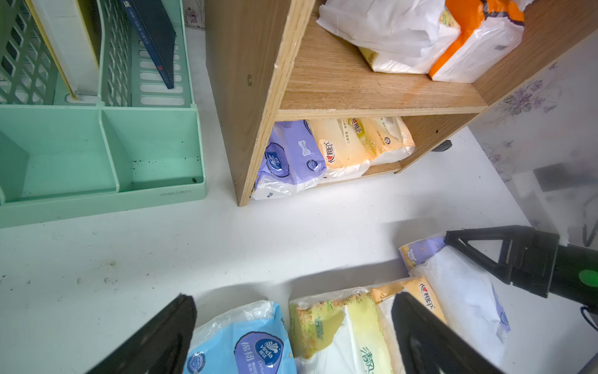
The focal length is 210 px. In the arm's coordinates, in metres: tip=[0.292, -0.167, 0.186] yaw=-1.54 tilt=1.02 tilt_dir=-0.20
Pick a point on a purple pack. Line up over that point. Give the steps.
Purple pack: pixel (291, 159)
Where the gripper would land: (248, 306)
Offset right in the image ~ 0.030 m
Offset up in the image ~ 0.148 m
Image right, in the arm's axes = (cos(yaw), sin(yaw)) = (cos(-1.54), sin(-1.54)) = (0.031, -1.000)
Image up, in the arm's axes = (-sin(yaw), cos(yaw)) = (1.000, 0.031)
Move = offset right * image right + offset up * image up = 0.030 * (0.031, -1.000) + 0.148 * (1.000, 0.031) = (0.149, -0.025) m
Goal = tip + move = (0.292, -0.167) + (0.149, -0.025) = (0.441, -0.192) m
Distance to move = sqrt(0.149**2 + (-0.025)**2) = 0.151 m
Lined up before moving (within 0.02 m)? 0.151 >= 0.02, so no
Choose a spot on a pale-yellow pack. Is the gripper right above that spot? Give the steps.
Pale-yellow pack: pixel (385, 139)
Where the gripper would land: (248, 306)
Offset right in the image ~ 0.188 m
Offset up in the image ~ 0.219 m
Image right, in the arm's axes = (cos(yaw), sin(yaw)) = (cos(-1.54), sin(-1.54)) = (0.031, -1.000)
Image up, in the arm's axes = (-sin(yaw), cos(yaw)) = (1.000, 0.031)
Move = offset right * image right + offset up * image up = 0.188 * (0.031, -1.000) + 0.219 * (1.000, 0.031) = (0.225, -0.181) m
Goal = tip + move = (0.292, -0.167) + (0.225, -0.181) = (0.517, -0.348) m
Distance to move = sqrt(0.225**2 + (-0.181)**2) = 0.289 m
Lined up (within 0.02 m)? 0.289 >= 0.02, so no
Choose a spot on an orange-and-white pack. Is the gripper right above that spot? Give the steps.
Orange-and-white pack: pixel (478, 42)
Where the gripper would land: (248, 306)
Offset right in the image ~ 0.189 m
Offset up in the image ~ 0.226 m
Image right, in the arm's axes = (cos(yaw), sin(yaw)) = (cos(-1.54), sin(-1.54)) = (0.031, -1.000)
Image up, in the arm's axes = (-sin(yaw), cos(yaw)) = (1.000, 0.031)
Move = offset right * image right + offset up * image up = 0.189 * (0.031, -1.000) + 0.226 * (1.000, 0.031) = (0.232, -0.182) m
Goal = tip + move = (0.292, -0.167) + (0.232, -0.182) = (0.524, -0.349) m
Distance to move = sqrt(0.232**2 + (-0.182)**2) = 0.295 m
Lined up (within 0.02 m)? 0.295 >= 0.02, so no
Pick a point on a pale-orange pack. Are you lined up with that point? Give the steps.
Pale-orange pack: pixel (339, 152)
Where the gripper would land: (248, 306)
Offset right in the image ~ 0.103 m
Offset up in the image ~ 0.180 m
Image right, in the arm's axes = (cos(yaw), sin(yaw)) = (cos(-1.54), sin(-1.54)) = (0.031, -1.000)
Image up, in the arm's axes = (-sin(yaw), cos(yaw)) = (1.000, 0.031)
Move = offset right * image right + offset up * image up = 0.103 * (0.031, -1.000) + 0.180 * (1.000, 0.031) = (0.183, -0.097) m
Goal = tip + move = (0.292, -0.167) + (0.183, -0.097) = (0.475, -0.264) m
Distance to move = sqrt(0.183**2 + (-0.097)**2) = 0.207 m
Lined up (within 0.02 m)? 0.207 >= 0.02, so no
